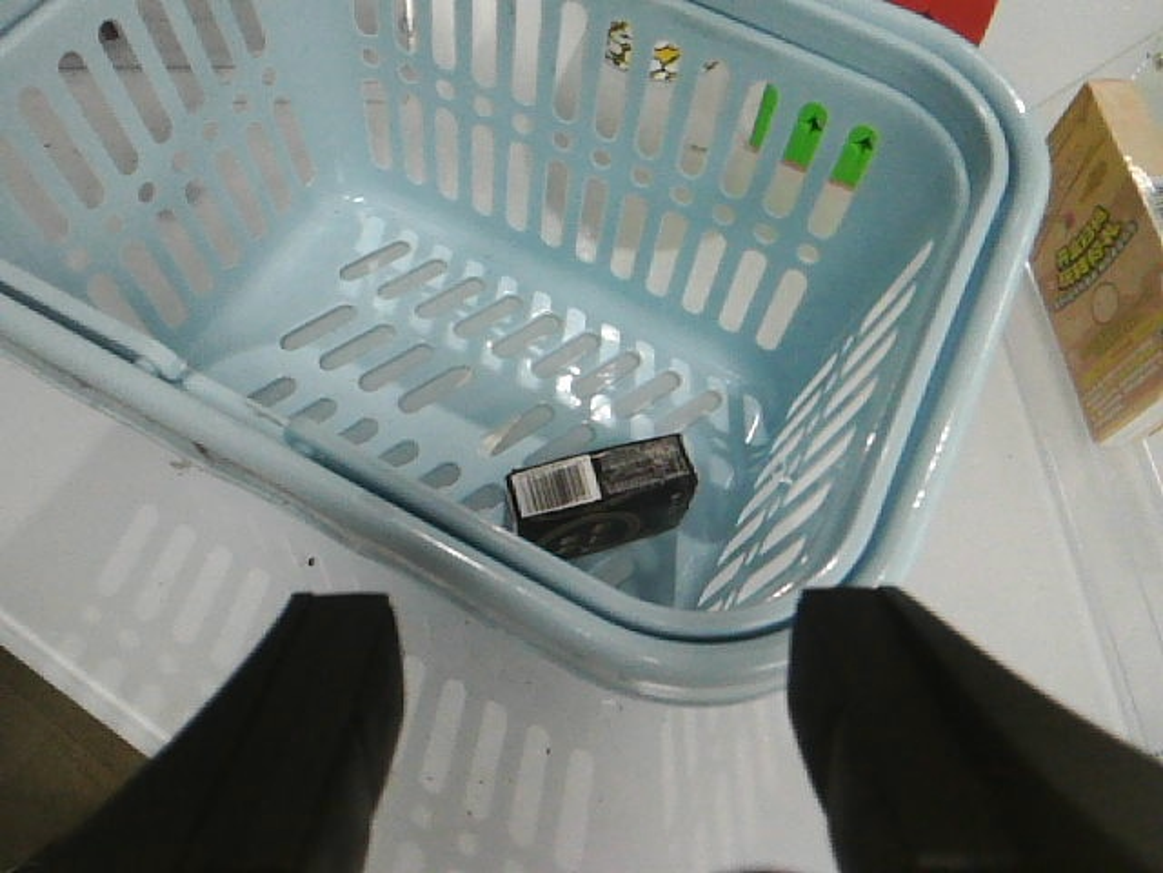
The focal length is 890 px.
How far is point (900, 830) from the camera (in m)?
0.077
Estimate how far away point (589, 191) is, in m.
0.405
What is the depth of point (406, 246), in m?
0.454
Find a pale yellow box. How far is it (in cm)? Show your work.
Location: (1100, 240)
Opposite edges: (1097, 80), (1097, 439)
Apparent span = 439 - 80 = 359 px
Physical span ~ 16.9 cm
Depth = focal length * physical span / apparent span = 890 * 16.9 / 359 = 41.9 cm
